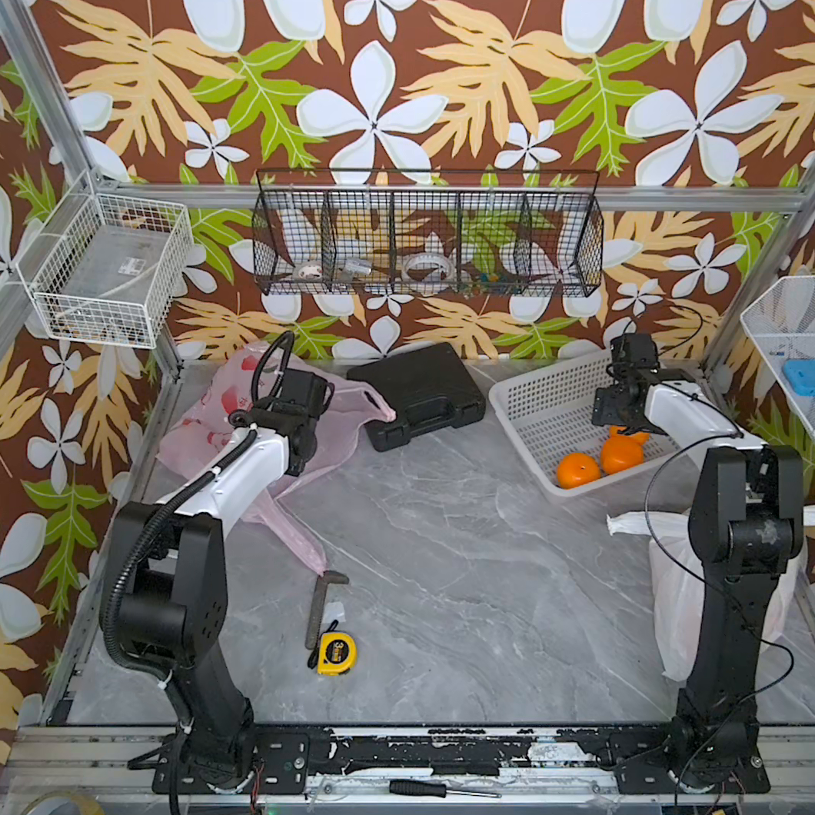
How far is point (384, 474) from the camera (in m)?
1.060
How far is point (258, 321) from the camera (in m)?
1.178
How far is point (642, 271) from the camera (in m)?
1.092
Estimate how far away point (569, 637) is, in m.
0.868
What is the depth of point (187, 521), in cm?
50.2
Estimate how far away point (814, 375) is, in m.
0.844
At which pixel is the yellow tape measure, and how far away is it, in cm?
(337, 655), 82.3 cm
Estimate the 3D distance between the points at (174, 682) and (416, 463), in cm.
60.9
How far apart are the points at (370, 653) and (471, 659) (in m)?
0.153
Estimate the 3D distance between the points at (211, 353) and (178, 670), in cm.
86.5
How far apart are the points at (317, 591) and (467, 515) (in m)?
0.288
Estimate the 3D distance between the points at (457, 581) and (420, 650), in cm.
12.7
